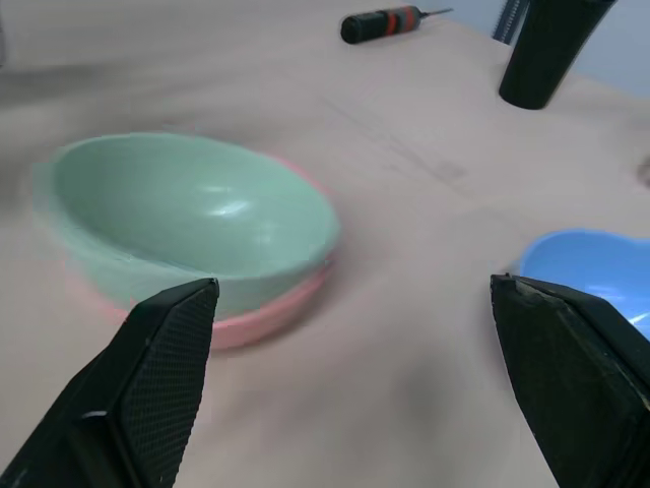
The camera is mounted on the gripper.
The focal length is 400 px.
> For this image, is the spot at 303,86 less than 20 centimetres away from the camera?
No.
> Report the depth value at the spot at 583,313. No need to be exact.
~7 centimetres.
> Estimate how far from the lens the spot at 533,71 is. No need to be exact.
~44 centimetres.
> Depth of the spot at 505,332 from the viewer? No need to be exact.
~9 centimetres.
